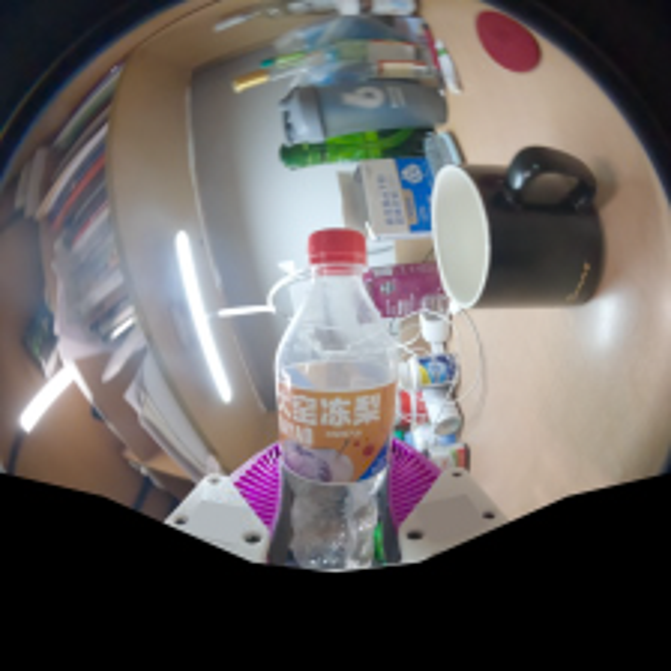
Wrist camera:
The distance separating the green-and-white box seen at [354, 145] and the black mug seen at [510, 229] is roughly 0.349 m.
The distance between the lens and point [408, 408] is 0.538 m.
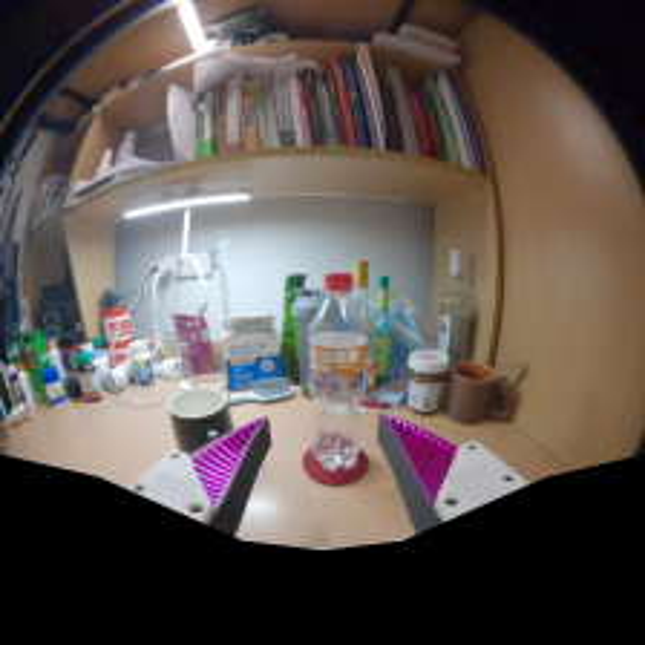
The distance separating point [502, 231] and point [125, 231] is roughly 1.126 m.
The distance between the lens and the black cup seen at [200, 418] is 0.268 m.
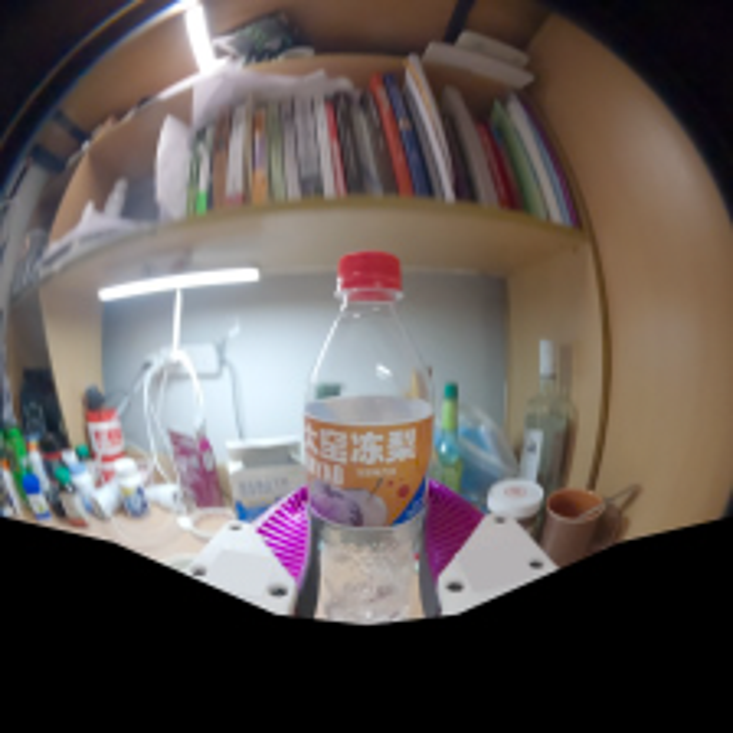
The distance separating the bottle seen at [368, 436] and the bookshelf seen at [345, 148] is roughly 0.399 m.
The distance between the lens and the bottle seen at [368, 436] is 0.088 m.
